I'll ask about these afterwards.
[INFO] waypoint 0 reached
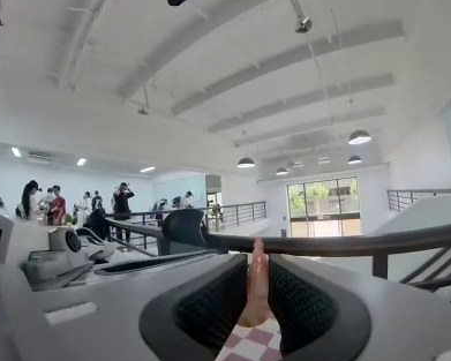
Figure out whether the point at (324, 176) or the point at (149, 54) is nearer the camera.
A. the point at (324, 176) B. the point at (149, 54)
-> B
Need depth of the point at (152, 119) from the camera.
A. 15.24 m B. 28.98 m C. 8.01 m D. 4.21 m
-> D
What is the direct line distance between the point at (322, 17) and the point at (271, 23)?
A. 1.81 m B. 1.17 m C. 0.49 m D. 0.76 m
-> D
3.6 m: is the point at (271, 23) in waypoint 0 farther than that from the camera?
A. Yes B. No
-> B
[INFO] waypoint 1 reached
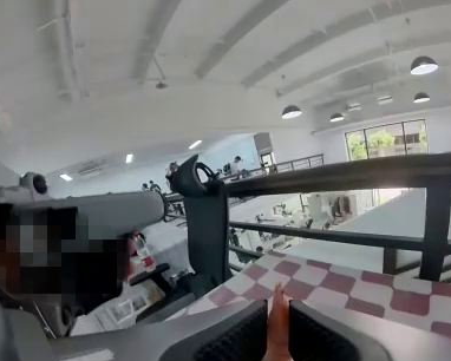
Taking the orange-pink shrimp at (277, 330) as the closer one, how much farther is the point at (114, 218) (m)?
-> 0.03 m
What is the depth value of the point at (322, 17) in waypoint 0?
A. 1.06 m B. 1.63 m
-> B
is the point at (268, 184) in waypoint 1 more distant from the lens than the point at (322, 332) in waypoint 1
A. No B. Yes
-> B
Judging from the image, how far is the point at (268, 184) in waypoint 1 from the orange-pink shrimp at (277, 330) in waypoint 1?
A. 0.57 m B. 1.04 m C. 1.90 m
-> A
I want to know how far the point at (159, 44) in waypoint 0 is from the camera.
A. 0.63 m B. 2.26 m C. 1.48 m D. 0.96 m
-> B
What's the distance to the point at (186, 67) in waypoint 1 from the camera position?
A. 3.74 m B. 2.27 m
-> A
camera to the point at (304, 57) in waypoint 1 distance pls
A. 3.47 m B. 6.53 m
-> A
